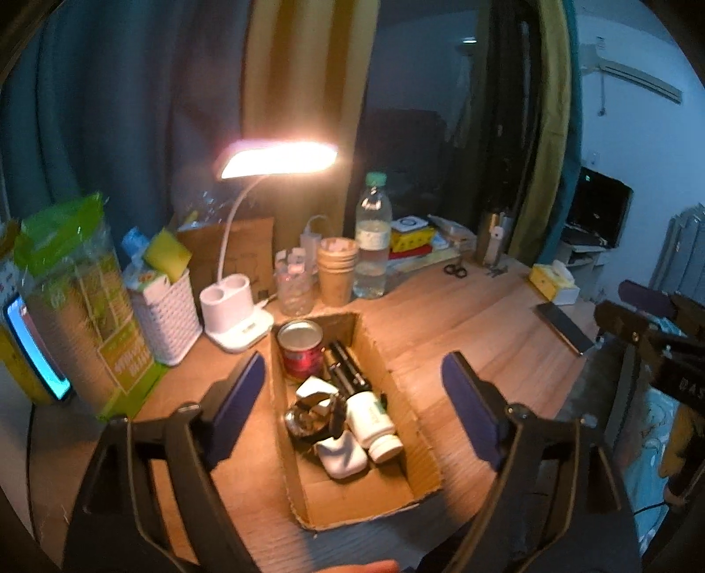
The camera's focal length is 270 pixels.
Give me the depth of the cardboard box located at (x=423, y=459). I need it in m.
Estimated at 0.207 m.

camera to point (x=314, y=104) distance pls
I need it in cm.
44.5 cm from the camera.

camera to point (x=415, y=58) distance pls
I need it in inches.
Roughly 26.9 in from the viewpoint.

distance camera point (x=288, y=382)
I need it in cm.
33.9 cm.

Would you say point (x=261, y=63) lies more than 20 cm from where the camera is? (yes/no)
Yes

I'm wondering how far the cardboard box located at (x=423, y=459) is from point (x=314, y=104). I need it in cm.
About 58.5 cm, straight-line.

